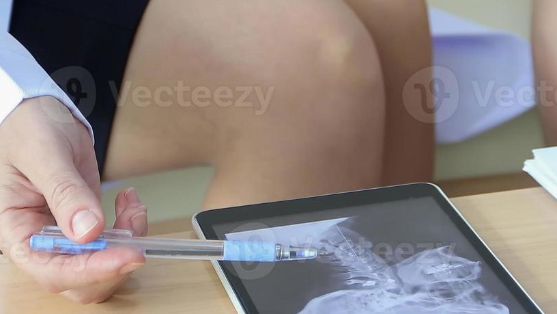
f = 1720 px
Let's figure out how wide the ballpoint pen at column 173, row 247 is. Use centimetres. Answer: I'd say 0.9 cm.
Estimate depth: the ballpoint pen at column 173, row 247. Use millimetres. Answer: Roughly 873 mm.
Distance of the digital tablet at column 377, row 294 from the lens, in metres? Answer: Roughly 0.873 m.
